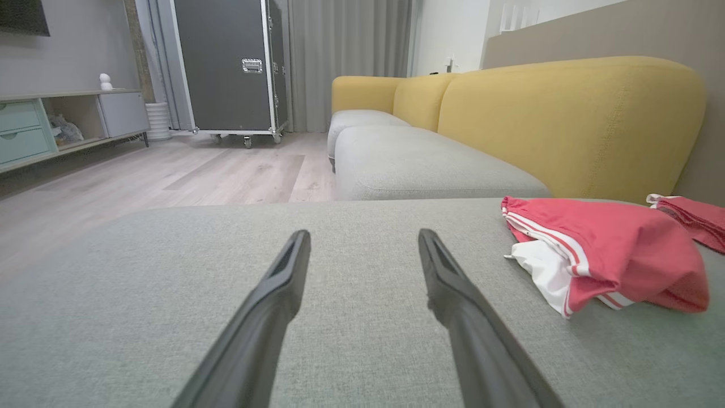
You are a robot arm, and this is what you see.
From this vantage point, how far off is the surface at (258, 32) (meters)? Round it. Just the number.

2.15

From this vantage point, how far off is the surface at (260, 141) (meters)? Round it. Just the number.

2.83

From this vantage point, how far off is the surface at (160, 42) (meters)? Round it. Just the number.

2.98

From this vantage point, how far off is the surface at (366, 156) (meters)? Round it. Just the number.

0.88

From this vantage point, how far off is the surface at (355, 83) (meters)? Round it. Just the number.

2.63

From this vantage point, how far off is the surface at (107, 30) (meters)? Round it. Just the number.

2.33

